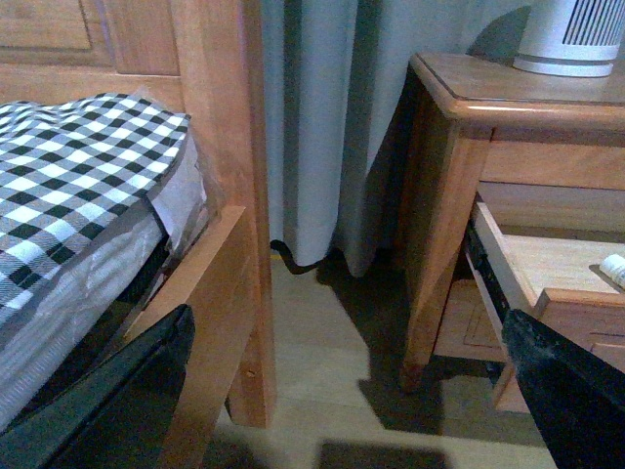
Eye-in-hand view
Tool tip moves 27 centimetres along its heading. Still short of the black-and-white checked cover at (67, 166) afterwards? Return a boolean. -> false
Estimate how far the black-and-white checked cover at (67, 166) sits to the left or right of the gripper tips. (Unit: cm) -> 16.5 left
